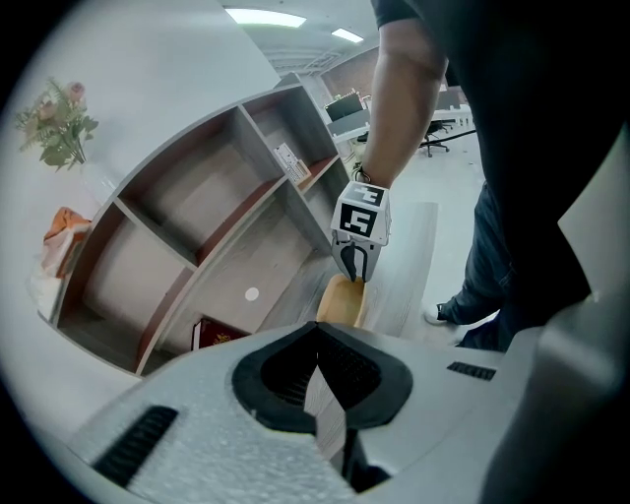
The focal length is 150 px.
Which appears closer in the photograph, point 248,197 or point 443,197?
point 248,197

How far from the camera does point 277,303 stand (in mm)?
542

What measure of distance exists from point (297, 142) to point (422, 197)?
5.450ft

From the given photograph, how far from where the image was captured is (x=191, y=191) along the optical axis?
30.5 centimetres

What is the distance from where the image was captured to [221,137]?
32.0 cm

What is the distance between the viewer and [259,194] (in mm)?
355

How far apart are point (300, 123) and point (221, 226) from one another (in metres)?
0.447

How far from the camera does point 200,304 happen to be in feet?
1.174

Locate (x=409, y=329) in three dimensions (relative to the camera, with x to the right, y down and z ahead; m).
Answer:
(0.227, 0.190, 0.299)

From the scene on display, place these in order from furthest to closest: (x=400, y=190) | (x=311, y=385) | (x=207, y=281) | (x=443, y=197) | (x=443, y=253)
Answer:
(x=400, y=190), (x=443, y=197), (x=443, y=253), (x=207, y=281), (x=311, y=385)

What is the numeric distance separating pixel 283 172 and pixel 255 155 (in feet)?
0.341

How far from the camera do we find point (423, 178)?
1.652 metres

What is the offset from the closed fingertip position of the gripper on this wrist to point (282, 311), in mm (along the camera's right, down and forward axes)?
(-125, 167, 398)

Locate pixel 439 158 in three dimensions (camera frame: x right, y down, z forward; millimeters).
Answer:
(2000, -1469, 1738)

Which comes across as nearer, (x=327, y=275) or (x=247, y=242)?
(x=247, y=242)

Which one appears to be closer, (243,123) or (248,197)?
(243,123)

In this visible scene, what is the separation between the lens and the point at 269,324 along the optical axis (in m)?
0.495

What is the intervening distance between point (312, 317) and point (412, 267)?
339 millimetres

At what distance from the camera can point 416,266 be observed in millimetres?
385

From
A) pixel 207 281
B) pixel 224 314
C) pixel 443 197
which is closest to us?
pixel 207 281

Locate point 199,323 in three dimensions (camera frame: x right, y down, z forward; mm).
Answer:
(-330, 210, 339)

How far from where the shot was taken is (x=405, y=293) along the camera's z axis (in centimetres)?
35.7

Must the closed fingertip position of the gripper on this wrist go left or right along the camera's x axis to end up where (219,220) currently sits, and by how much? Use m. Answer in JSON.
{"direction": "left", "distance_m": 0.275}

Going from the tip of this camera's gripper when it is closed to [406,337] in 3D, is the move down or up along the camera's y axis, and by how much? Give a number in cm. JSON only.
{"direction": "down", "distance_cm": 15.2}

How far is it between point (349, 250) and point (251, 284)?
352 mm

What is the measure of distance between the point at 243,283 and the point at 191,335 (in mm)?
234

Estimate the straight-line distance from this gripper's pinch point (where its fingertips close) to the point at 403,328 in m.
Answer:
0.317
